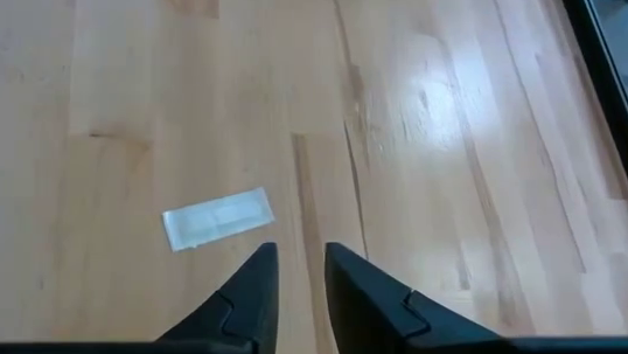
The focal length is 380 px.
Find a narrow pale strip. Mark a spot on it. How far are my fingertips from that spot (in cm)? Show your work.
Where the fingertips would meet: at (310, 264), depth ≈ 10.9 cm
Narrow pale strip: at (217, 217), depth ≈ 21.5 cm
Forward = object depth − fingertip depth = 21.5 − 10.9 = 10.6 cm
Right of the fingertips ≈ -4.2 cm
Down from the fingertips ≈ -0.8 cm
Total distance = √(forward² + right² + down²) = √(10.6² + (-4.2)² + (-0.8)²) = 11.4 cm
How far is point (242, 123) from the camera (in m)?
0.239
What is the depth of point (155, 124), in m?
0.216
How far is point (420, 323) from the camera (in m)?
0.064
